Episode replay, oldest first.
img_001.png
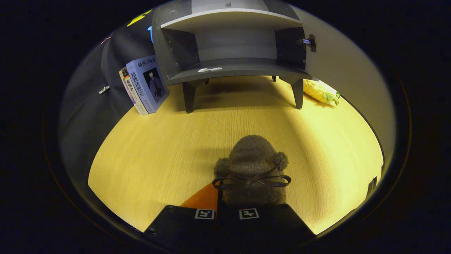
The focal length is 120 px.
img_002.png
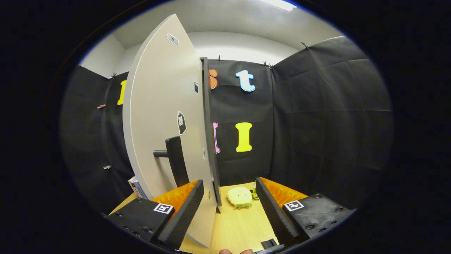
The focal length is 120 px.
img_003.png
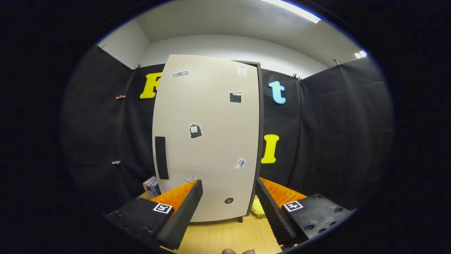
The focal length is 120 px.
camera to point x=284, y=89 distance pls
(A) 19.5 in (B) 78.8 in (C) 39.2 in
(C)
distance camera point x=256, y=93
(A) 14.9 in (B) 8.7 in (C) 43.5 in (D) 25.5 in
(A)
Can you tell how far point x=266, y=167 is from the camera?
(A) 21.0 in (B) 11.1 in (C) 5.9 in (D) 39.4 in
(D)
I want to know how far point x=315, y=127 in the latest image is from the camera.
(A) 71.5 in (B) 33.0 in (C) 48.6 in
(B)
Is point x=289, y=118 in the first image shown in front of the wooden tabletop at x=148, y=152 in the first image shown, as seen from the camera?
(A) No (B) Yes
(A)
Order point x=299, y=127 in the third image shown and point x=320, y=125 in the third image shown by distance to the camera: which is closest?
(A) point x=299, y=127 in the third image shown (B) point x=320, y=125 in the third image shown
(B)
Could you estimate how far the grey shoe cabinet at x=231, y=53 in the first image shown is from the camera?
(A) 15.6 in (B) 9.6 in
(A)
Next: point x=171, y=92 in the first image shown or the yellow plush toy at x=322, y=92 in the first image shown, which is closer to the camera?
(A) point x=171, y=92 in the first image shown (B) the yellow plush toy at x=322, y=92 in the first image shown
(B)
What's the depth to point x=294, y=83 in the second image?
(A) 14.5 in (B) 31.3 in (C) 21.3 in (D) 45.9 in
(B)
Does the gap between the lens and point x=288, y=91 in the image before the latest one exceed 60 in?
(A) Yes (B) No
(B)
